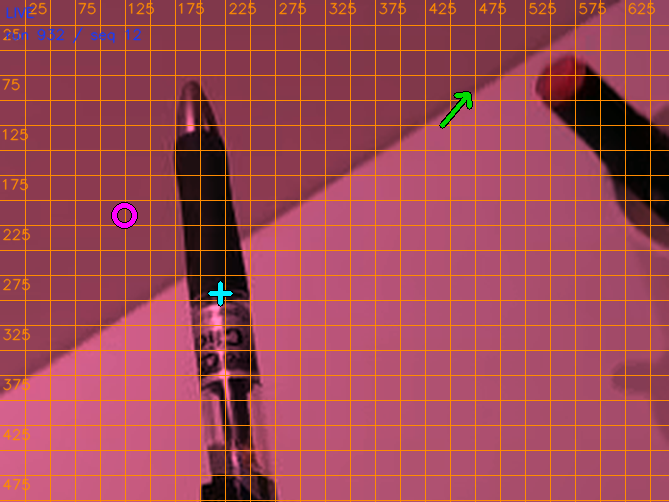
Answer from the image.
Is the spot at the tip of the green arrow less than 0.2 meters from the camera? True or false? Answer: false
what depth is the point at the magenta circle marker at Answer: about 0.475 meters
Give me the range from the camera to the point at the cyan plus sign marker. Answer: about 0.187 meters
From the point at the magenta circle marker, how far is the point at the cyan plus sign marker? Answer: about 0.299 meters
